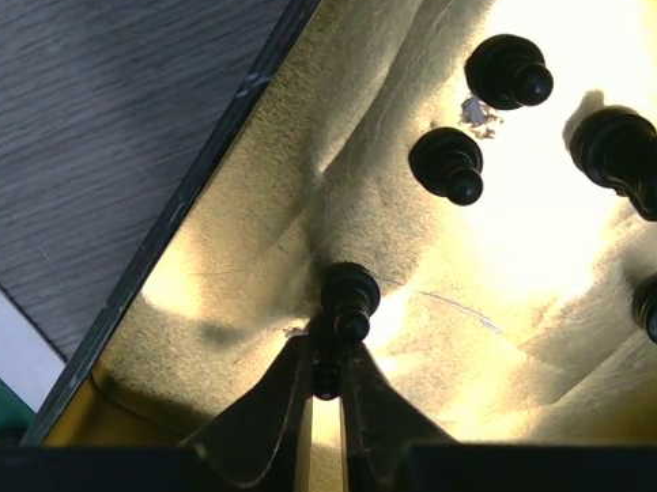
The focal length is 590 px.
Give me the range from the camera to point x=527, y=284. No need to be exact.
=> 0.16 m
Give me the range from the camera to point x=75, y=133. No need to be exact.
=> 0.15 m
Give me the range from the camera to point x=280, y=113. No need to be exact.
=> 0.14 m
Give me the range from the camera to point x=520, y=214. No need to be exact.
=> 0.15 m
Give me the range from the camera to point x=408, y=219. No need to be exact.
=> 0.15 m
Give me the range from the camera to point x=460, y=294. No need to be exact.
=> 0.16 m
